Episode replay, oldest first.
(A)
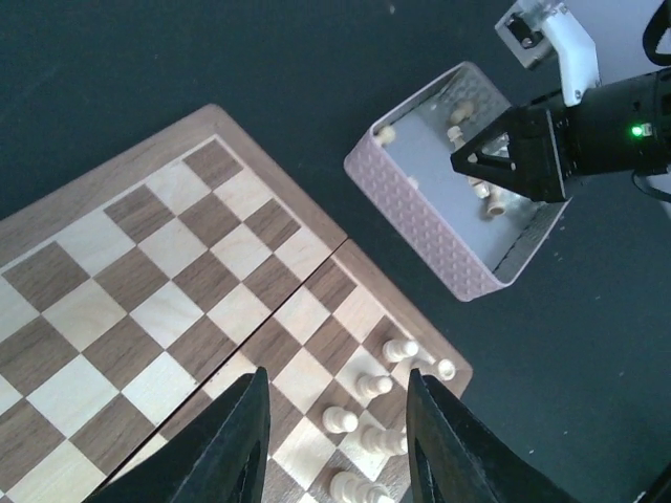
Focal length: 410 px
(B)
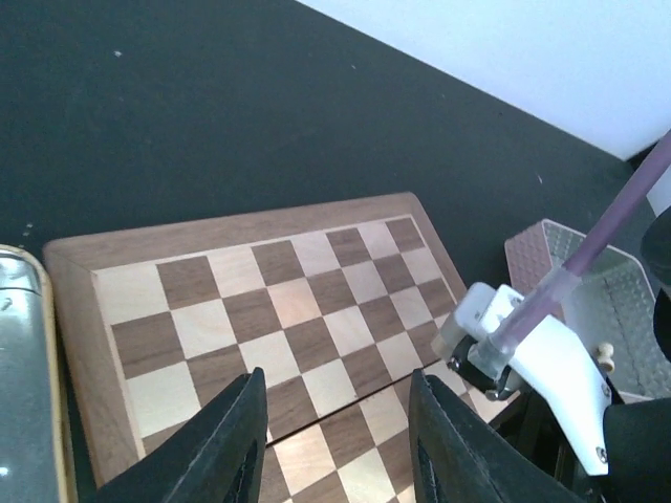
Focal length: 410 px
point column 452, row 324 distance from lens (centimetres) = 17.3
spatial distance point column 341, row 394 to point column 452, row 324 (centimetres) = 11.3
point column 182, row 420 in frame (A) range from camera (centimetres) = 22.7
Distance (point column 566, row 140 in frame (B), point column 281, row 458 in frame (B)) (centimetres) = 67.3
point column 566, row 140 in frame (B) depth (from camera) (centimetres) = 67.0
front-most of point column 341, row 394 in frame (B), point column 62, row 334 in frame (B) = point column 62, row 334 in frame (B)
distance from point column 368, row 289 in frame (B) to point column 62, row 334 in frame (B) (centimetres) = 19.1
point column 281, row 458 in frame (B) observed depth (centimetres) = 22.4
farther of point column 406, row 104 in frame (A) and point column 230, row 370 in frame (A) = point column 406, row 104 in frame (A)
